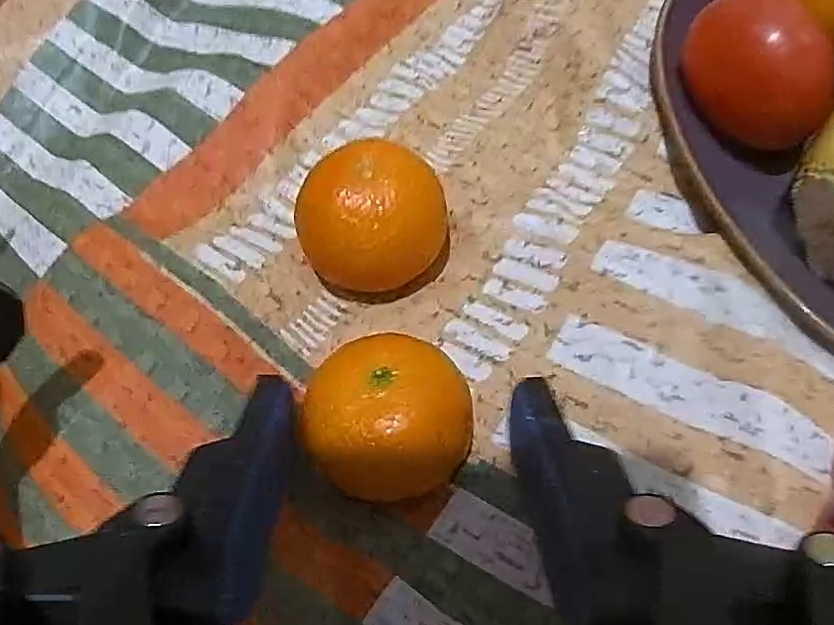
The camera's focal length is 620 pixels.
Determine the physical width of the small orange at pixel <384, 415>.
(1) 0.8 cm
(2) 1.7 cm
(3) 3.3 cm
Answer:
3
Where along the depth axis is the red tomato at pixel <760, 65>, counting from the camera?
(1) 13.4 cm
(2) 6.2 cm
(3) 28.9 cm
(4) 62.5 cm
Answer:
1
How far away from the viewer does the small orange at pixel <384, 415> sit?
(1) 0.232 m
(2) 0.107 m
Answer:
2
